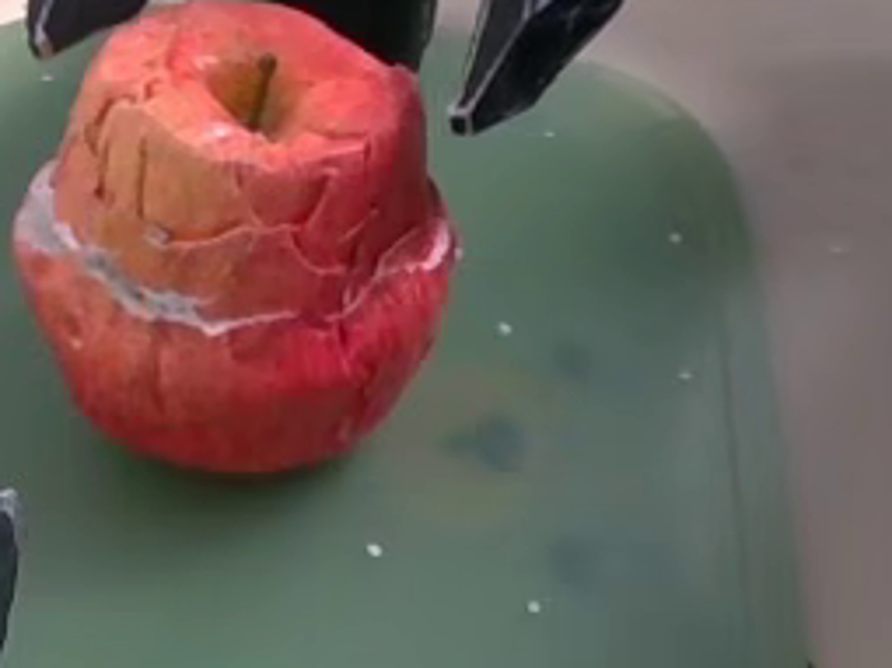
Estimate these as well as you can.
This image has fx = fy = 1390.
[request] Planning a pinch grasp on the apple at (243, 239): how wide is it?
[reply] Roughly 6.7 centimeters.
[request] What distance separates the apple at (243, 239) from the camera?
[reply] Maybe 20.4 centimeters.
